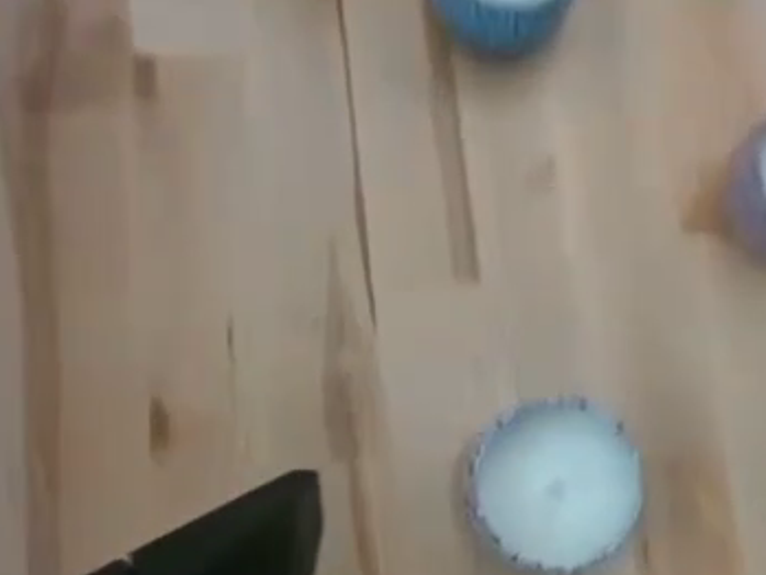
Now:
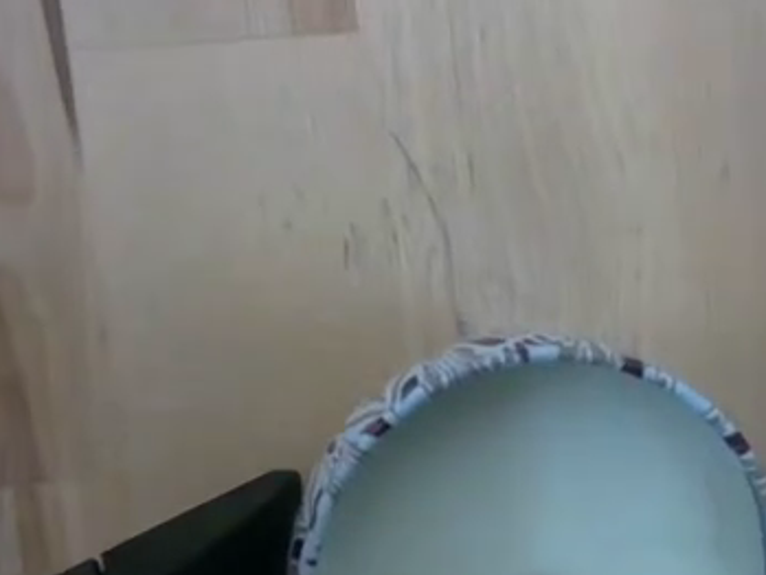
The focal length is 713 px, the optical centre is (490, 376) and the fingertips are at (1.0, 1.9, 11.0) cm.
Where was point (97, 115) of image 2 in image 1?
[389, 345]
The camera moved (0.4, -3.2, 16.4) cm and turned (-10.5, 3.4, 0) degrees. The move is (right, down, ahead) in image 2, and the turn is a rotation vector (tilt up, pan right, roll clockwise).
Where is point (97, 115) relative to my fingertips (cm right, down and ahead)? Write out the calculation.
Same point in image 1: (389, 345)
Lens distortion: small
Without the rotation = (389, 345) rotated by (10.5, -3.4, 0) degrees = (342, 210)
Disparity in x = 342 − 97 = 245 px
Pixels from centre = 342 − 490 = -148 px
Depth = (focal length × move right − pixels from centre × move ahead) ÷ disparity = (713 × 0.4 − (-148) × 16.4) ÷ 245 = (285.2 − (-2427.2)) ÷ 245 = 2712.4 ÷ 245 = 11.1 cm
Right of the camera = (x − centre x) × depth ÷ focal length = (97 − 490) × 11.1 ÷ 713 = -6.1 cm
Down from the camera = (y − centre y) × depth ÷ focal length = (115 − 376) × 11.1 ÷ 713 = -4.1 cm
From the fingertips = (right, down, depth) − fingertips = (-6.1, -4.1, 11.1) − (1.0, 1.9, 11.0) = (-7.1, -6.0, 0.1) cm
Would closing now pinch that exact spot? no
